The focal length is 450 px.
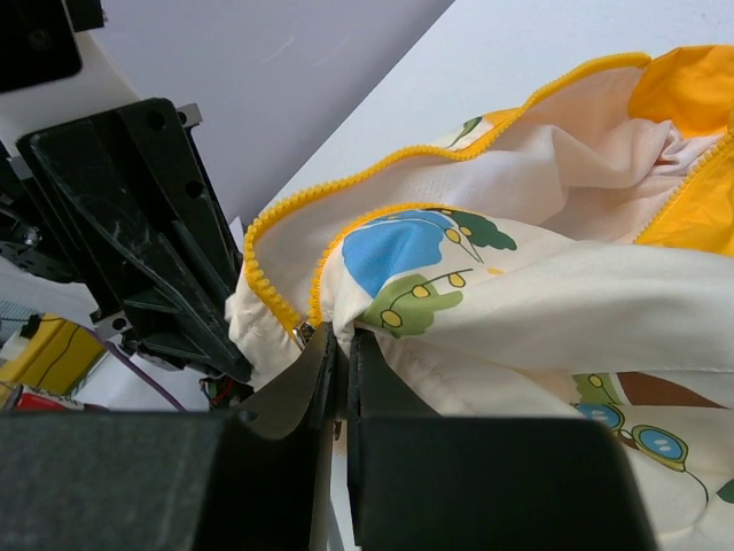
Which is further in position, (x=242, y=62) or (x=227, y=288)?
(x=242, y=62)

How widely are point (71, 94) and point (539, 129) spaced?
0.686ft

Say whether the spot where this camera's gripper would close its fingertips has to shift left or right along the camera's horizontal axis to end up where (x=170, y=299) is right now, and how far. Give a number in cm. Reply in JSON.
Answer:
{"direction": "left", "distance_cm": 7.5}

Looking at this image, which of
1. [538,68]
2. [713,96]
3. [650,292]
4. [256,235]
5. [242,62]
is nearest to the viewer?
[650,292]

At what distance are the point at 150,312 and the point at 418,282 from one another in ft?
0.475

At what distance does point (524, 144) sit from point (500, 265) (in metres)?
0.100

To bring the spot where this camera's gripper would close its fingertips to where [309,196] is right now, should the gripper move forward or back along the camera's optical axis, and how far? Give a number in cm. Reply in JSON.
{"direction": "forward", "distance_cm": 2.4}

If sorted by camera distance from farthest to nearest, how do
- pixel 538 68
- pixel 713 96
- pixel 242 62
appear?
pixel 242 62
pixel 538 68
pixel 713 96

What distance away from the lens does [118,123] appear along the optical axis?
18.8 cm

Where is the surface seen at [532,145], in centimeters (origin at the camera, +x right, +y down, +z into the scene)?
(7.8, -6.4, 21.0)

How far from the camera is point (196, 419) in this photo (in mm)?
34

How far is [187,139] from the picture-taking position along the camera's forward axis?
19.7cm

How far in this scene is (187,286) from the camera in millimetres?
176

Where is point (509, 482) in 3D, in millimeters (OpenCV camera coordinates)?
(10, 14, 31)

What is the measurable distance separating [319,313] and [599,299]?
0.284ft

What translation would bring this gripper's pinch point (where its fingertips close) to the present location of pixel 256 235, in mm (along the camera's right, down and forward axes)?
(-35, -34, 17)

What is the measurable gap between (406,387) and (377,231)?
0.206ft

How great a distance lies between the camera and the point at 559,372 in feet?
0.487

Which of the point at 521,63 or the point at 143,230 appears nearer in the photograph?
the point at 143,230

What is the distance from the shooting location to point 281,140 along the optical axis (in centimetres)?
76.2

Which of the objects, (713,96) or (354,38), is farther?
(354,38)

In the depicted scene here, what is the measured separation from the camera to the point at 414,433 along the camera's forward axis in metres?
0.033

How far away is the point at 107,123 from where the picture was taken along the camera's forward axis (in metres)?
0.185

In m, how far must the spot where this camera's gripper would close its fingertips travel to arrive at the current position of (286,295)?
0.032

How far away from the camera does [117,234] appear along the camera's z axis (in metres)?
0.177

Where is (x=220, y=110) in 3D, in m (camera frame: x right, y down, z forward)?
(-0.232, -0.271, 0.707)

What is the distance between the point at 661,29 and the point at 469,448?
0.492 meters
